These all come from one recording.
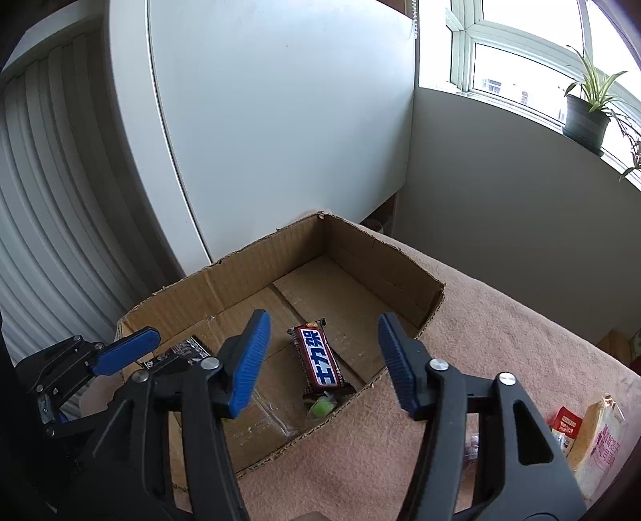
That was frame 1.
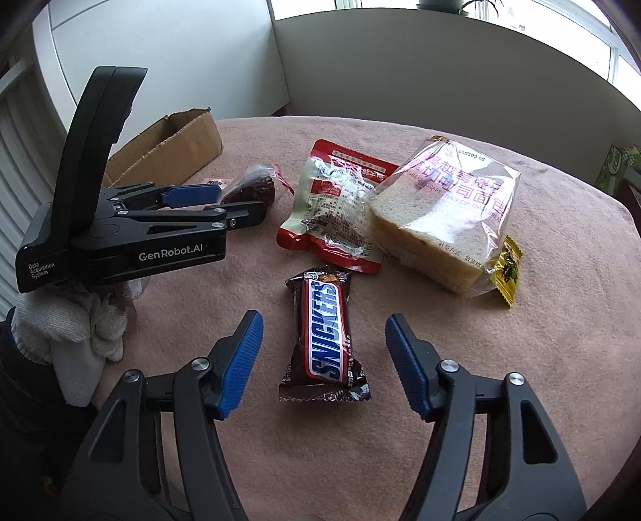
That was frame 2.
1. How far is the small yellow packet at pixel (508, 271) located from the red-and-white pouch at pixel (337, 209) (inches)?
5
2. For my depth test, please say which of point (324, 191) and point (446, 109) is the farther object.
point (446, 109)
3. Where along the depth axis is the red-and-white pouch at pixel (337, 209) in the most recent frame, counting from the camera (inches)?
6
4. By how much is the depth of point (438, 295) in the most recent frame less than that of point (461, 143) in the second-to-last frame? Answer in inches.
15
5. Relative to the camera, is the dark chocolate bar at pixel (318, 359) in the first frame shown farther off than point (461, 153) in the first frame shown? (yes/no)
no
